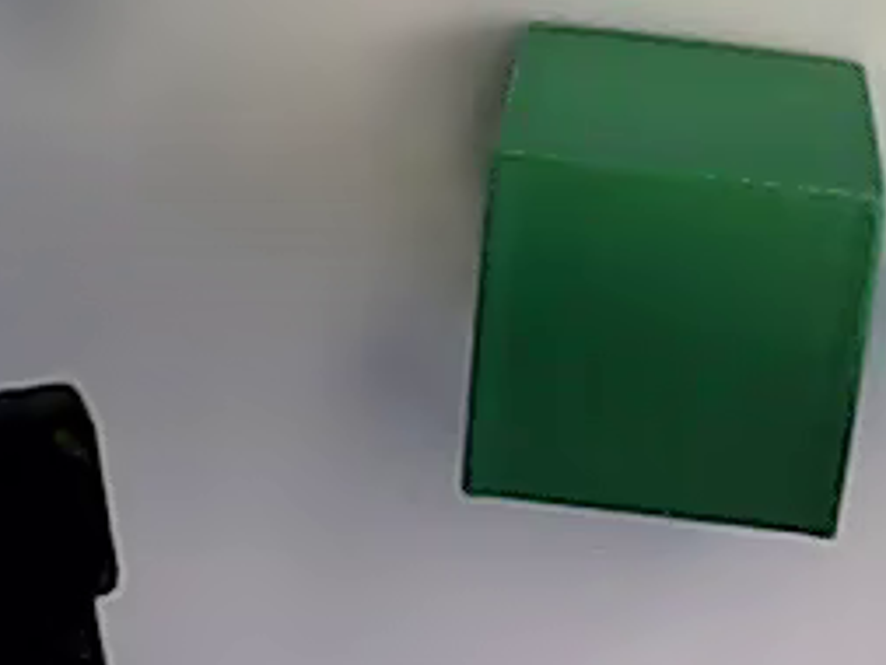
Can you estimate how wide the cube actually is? approx. 20 mm
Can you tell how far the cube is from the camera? approx. 96 mm
